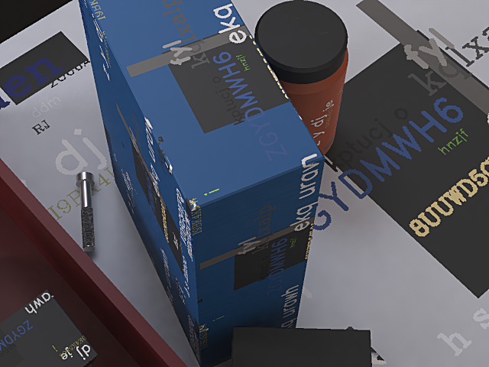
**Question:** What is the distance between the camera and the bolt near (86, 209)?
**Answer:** ~60.6 cm

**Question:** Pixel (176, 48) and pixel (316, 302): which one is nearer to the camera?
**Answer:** pixel (176, 48)

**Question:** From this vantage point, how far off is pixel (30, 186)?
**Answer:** ~62.5 cm

